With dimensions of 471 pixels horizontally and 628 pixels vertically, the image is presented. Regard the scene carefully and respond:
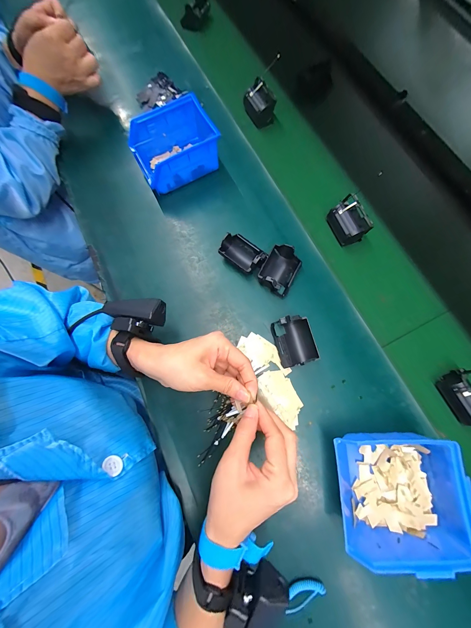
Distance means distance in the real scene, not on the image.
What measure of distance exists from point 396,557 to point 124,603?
279mm

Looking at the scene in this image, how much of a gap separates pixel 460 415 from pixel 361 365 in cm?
14.4

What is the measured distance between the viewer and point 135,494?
239 millimetres

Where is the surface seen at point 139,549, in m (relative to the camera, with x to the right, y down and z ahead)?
(-0.096, 0.235, 0.234)

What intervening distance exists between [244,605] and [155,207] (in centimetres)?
53.5

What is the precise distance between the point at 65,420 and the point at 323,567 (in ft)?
1.183

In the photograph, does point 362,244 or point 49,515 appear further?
point 362,244

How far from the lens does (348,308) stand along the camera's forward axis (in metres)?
0.372

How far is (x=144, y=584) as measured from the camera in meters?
0.234

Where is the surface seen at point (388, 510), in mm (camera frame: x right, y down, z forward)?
(194, 249, 297)

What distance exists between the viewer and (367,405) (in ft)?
1.118

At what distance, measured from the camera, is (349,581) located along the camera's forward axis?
29.3 cm

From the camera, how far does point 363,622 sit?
28.4 cm

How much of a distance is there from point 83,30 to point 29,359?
0.937 metres

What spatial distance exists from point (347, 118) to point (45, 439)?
76.1 cm

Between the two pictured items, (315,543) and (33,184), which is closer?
(315,543)

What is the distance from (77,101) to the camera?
0.474 m

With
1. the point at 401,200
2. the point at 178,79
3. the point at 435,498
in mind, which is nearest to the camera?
the point at 435,498

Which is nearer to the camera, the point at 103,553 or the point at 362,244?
the point at 103,553

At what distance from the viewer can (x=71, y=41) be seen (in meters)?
0.394

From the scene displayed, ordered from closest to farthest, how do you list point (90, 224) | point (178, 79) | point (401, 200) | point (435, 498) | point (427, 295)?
1. point (435, 498)
2. point (427, 295)
3. point (90, 224)
4. point (178, 79)
5. point (401, 200)

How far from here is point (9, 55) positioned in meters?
0.498

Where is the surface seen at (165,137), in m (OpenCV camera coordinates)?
(-0.130, -0.328, 0.435)
